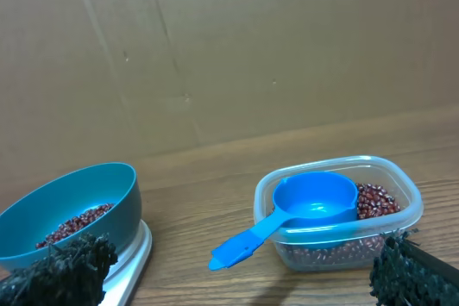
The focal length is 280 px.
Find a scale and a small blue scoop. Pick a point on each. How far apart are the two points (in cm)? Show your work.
Scale: pixel (124, 272), depth ≈ 31.5 cm
Small blue scoop: pixel (314, 195), depth ≈ 33.1 cm
Offset across the image ≈ 23.5 cm
Depth offset = 33.1 − 31.5 = 1.6 cm
Total distance = √(offset across the image² + depth offset²) = √(23.5² + 1.6²) = 23.6 cm
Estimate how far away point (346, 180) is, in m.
0.299
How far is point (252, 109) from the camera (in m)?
0.608
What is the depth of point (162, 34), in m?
0.555
